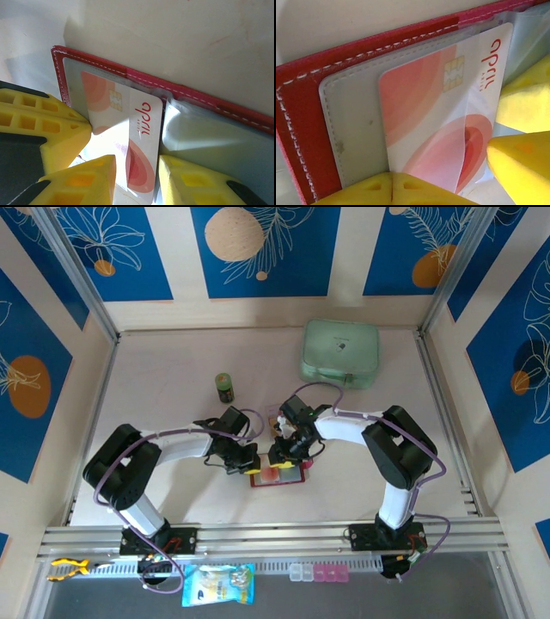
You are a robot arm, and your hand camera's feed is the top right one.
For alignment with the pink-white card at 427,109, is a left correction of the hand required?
No.

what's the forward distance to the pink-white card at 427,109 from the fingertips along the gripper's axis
That'd be 0.6 centimeters.

